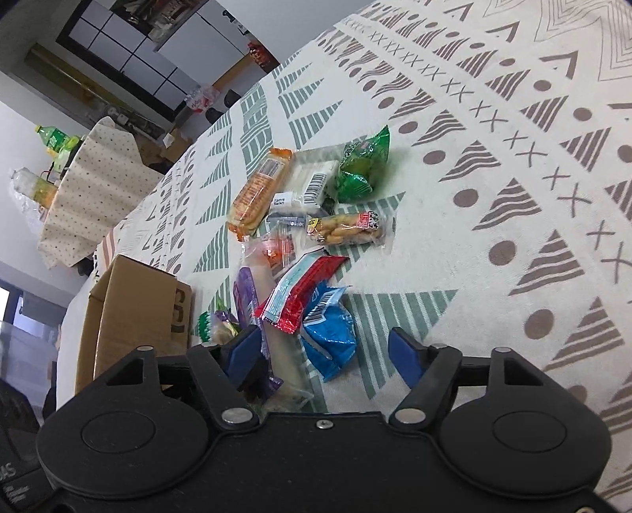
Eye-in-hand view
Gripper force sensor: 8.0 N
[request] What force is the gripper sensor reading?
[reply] 8.0 N
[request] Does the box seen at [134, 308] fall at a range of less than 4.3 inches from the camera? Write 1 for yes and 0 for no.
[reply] 0
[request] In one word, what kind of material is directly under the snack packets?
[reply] Fabric
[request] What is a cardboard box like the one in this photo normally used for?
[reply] It is used for storing or carrying things.
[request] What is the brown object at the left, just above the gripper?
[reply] An open cardboard box
